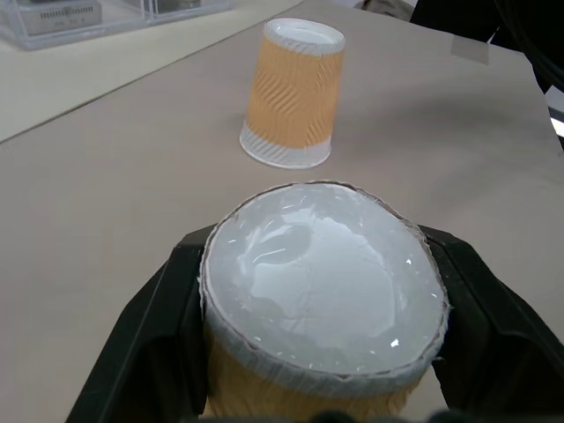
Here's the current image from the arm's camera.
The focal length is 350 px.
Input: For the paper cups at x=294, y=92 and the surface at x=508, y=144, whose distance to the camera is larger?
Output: Between the paper cups at x=294, y=92 and the surface at x=508, y=144, the greater distance from the camera belongs to the surface at x=508, y=144.
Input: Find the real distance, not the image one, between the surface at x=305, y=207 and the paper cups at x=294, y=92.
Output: Measured point to point, the surface at x=305, y=207 and the paper cups at x=294, y=92 are 0.163 m apart.
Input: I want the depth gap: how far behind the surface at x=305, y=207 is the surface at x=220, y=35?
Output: Subtracting the depth of the surface at x=305, y=207 from that of the surface at x=220, y=35 gives 0.365 m.
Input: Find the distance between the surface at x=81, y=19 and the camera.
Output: The distance from the camera to the surface at x=81, y=19 comes out to 0.362 m.
